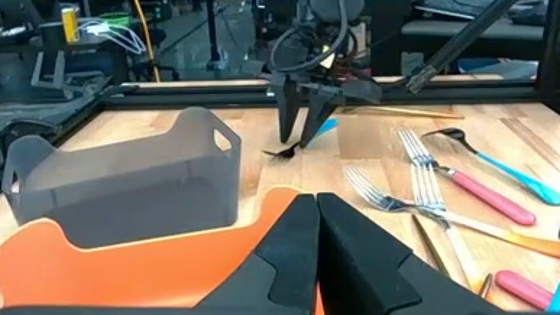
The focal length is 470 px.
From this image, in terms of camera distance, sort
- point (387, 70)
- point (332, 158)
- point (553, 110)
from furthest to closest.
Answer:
point (387, 70)
point (553, 110)
point (332, 158)

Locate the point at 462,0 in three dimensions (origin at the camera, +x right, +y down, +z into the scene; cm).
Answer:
(46.4, -40.1, 117.9)

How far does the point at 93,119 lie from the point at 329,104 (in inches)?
15.72

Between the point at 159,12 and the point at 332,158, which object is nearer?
the point at 332,158

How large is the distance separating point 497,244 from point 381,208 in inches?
4.20

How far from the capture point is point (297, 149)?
1.984 feet

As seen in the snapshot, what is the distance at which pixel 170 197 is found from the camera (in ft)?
1.356

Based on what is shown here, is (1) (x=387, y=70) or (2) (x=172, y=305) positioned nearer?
(2) (x=172, y=305)

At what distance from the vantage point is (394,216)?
1.488 ft

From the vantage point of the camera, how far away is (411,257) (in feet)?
0.240

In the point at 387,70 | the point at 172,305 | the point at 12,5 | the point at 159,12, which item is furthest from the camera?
the point at 159,12

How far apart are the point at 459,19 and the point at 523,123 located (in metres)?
0.505

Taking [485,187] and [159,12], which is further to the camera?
[159,12]

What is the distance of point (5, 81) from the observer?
11.794ft

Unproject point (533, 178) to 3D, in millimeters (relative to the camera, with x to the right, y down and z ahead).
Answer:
(275, 22, 515)

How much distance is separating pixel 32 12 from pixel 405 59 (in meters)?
2.134

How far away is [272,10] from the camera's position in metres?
1.251

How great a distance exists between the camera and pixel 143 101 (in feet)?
2.623

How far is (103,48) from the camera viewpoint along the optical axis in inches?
87.21

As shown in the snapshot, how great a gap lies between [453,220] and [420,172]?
0.330ft

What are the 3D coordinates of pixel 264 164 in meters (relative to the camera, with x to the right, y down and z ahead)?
(-0.020, 0.007, 0.573)

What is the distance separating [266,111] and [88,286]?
461 millimetres

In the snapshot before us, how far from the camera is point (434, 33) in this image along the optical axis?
1.050 meters
